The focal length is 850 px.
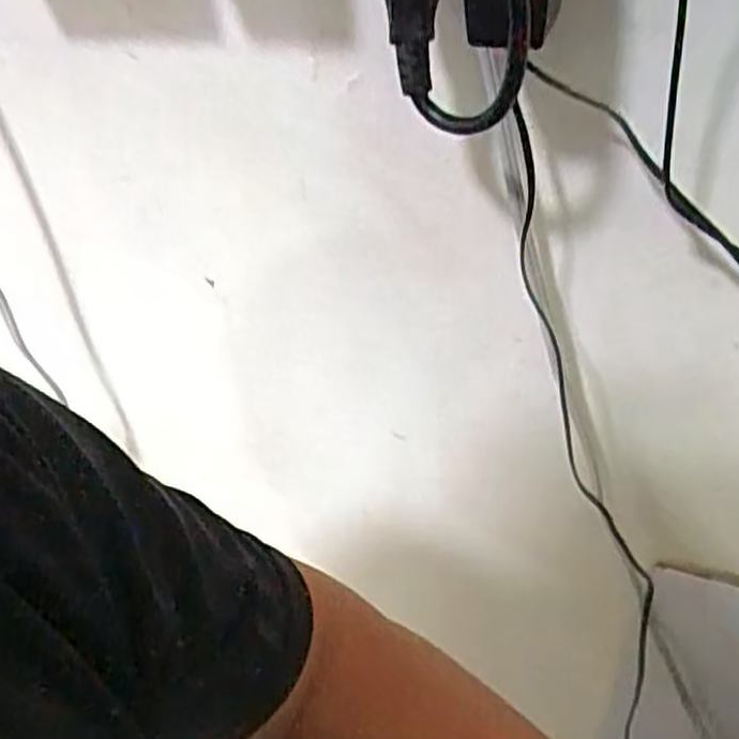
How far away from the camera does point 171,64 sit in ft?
1.364

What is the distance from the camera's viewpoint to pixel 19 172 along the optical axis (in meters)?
0.483

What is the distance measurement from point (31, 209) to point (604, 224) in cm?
32.0

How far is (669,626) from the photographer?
0.525 metres

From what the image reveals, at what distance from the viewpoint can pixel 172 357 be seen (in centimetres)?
54.1

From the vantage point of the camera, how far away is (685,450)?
1.502ft

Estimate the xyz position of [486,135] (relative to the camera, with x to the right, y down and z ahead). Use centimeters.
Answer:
(4.5, -8.8, 33.2)

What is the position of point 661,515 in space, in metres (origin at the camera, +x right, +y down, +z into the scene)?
(0.173, 0.087, 0.498)

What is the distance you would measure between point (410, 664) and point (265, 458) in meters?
0.236

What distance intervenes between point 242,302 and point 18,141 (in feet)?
0.476

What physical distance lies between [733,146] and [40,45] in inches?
12.81

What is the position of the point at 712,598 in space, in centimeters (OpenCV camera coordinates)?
(20.7, 13.8, 50.3)

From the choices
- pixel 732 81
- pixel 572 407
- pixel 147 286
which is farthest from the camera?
pixel 147 286

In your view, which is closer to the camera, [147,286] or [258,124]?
[258,124]

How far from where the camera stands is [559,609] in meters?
0.588

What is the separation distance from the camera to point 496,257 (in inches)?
16.05

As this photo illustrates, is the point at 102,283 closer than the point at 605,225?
No

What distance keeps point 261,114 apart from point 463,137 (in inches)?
4.52

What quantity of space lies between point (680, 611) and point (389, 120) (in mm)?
350

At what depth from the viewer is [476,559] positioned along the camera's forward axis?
22.46 inches

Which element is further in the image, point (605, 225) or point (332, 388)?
point (332, 388)

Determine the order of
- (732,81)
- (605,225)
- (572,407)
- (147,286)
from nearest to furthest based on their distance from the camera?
(732,81) → (605,225) → (572,407) → (147,286)

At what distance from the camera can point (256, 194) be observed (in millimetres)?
444
